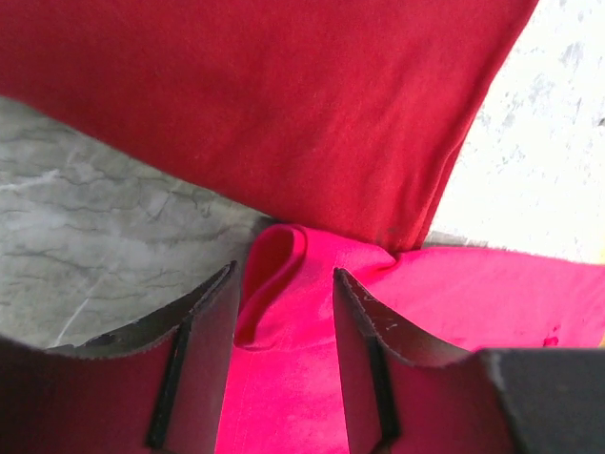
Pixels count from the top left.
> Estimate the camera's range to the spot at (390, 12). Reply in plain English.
The spot at (390, 12) has a depth from the camera of 161mm.
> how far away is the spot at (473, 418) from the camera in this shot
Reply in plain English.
Seen from the camera, the spot at (473, 418) lies at a depth of 36mm.
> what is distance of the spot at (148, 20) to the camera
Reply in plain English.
Relative to the camera, the spot at (148, 20) sits at a depth of 108mm.
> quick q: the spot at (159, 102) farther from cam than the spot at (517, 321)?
no
